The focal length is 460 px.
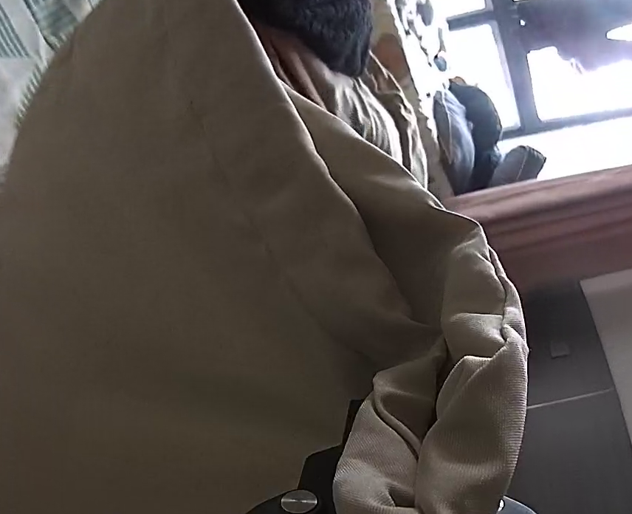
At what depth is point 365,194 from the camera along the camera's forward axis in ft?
0.420

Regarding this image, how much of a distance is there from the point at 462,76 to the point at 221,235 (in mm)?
2585

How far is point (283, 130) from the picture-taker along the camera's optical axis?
5.21 inches

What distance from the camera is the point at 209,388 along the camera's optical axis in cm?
12.8

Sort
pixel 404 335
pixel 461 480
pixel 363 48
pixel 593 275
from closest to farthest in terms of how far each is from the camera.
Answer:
pixel 461 480, pixel 404 335, pixel 363 48, pixel 593 275

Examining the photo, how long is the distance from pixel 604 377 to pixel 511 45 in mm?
1844

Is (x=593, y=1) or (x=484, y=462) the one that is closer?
(x=484, y=462)

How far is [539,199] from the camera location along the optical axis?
5.289ft

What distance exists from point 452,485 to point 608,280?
2326 millimetres

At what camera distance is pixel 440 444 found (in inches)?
3.00

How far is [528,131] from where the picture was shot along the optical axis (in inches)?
98.72

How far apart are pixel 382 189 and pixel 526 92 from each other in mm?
2705

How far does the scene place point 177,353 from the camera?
0.131 m

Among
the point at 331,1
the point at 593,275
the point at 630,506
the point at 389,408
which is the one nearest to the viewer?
the point at 389,408

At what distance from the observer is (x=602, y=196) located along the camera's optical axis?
153.2cm

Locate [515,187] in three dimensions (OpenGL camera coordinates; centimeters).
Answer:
(79.8, 29.2, -168.5)

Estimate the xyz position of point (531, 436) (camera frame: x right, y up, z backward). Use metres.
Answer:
(0.833, -0.700, -1.518)

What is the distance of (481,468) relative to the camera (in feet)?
0.231

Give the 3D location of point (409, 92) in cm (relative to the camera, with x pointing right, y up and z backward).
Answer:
(32.1, 60.2, -153.9)

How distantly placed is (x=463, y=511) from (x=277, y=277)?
8.5cm

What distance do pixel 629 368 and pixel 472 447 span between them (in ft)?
6.500

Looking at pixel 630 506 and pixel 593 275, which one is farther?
pixel 593 275

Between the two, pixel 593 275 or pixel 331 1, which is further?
pixel 593 275
